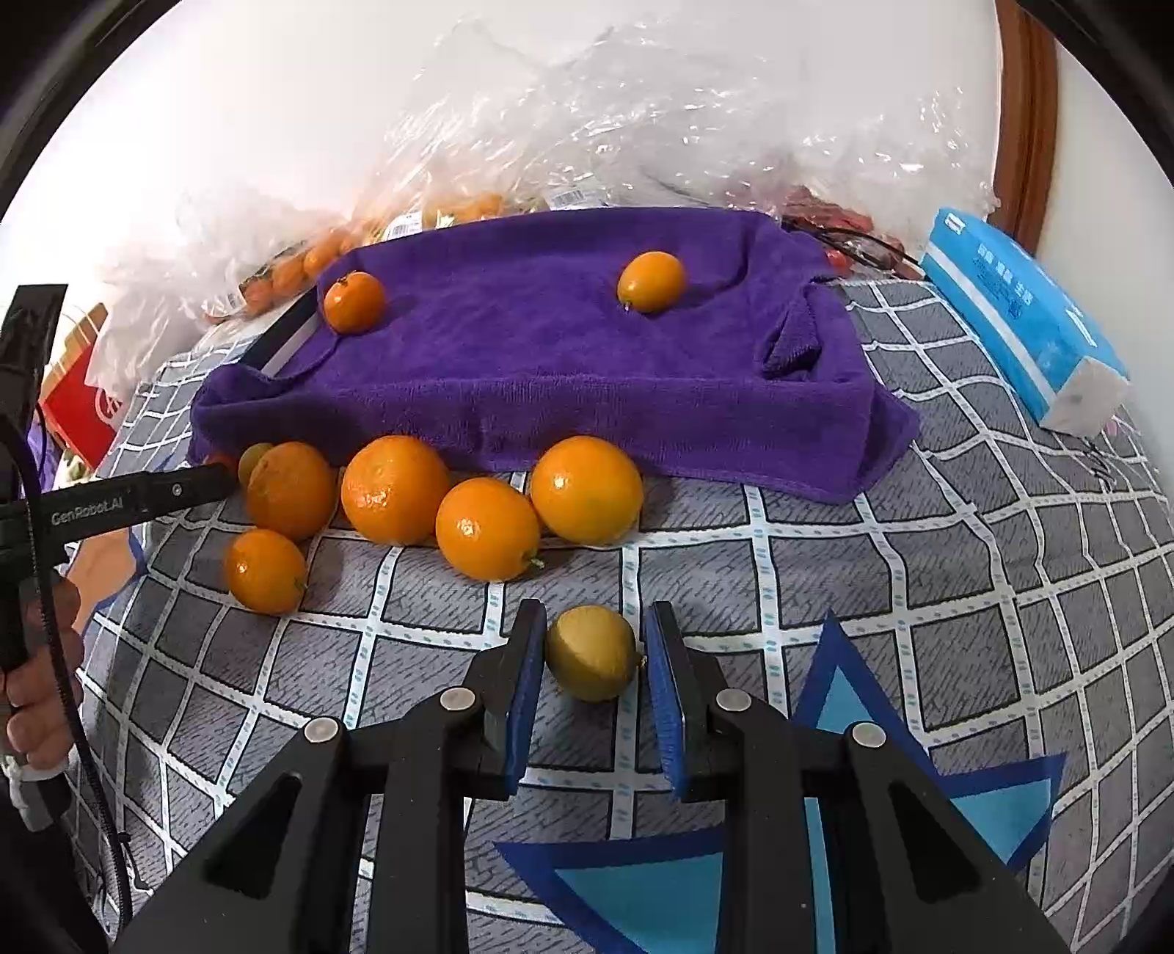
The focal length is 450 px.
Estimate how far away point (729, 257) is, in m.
0.244
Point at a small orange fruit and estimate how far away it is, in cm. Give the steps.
Pixel: (486, 528)
Endpoints: (487, 477), (487, 581)
Size in pixels = 581 - 477 = 104 px
Actual size ~ 3.1 cm
Distance from the camera = focal length * actual size / size in pixels = 450 * 3.1 / 104 = 13.4 cm
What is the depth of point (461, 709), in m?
0.071
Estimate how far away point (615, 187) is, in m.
0.282
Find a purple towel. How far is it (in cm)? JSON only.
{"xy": [503, 346], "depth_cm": 21.8}
